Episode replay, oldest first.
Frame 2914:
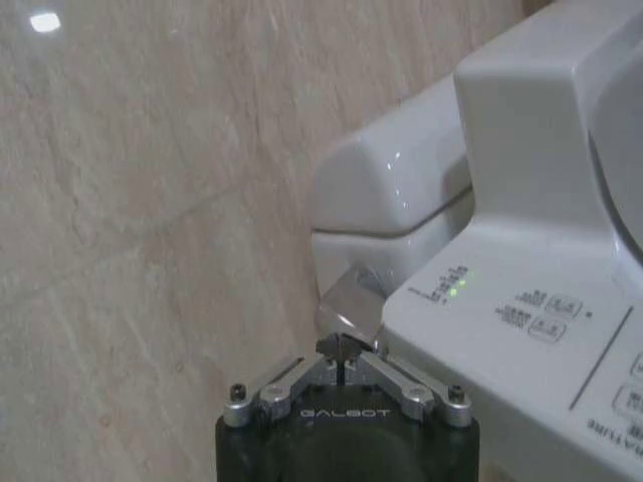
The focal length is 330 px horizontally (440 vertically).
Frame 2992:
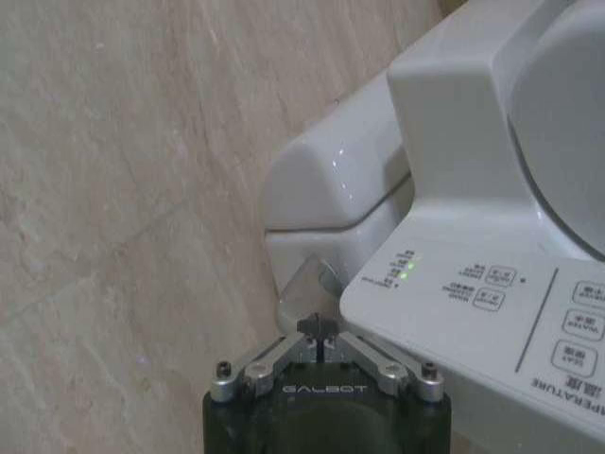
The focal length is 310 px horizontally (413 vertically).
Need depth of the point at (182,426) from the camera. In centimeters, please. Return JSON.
{"value_cm": 46.2}
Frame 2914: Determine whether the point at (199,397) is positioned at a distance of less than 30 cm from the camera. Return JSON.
{"value": false}
